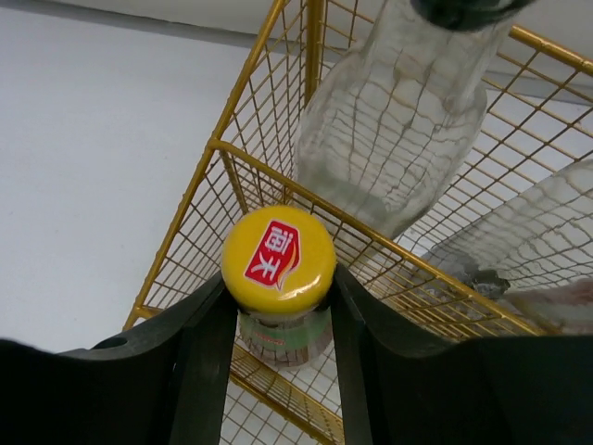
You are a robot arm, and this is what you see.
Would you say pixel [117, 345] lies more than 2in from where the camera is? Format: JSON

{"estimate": true}

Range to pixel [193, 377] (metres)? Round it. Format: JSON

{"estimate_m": 0.07}

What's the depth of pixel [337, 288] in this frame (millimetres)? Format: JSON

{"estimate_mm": 115}

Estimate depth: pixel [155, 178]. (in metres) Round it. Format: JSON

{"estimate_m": 0.36}

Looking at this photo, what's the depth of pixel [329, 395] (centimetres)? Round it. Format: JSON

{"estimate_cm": 30}

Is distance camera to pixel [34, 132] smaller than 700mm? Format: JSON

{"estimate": true}

